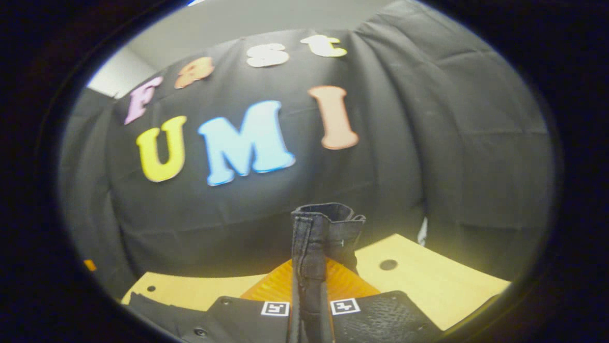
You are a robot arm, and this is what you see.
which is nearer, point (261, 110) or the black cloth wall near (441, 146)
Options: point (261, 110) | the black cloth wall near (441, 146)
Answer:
the black cloth wall near (441, 146)
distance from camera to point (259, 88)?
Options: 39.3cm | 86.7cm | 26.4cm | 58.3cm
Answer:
58.3cm
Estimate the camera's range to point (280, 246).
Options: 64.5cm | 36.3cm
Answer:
64.5cm
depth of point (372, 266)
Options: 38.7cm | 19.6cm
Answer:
38.7cm
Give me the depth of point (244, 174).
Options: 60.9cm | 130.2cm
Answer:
60.9cm
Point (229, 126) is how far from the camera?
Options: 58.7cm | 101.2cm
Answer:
58.7cm
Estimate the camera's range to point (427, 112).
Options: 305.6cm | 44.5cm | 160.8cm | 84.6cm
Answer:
44.5cm
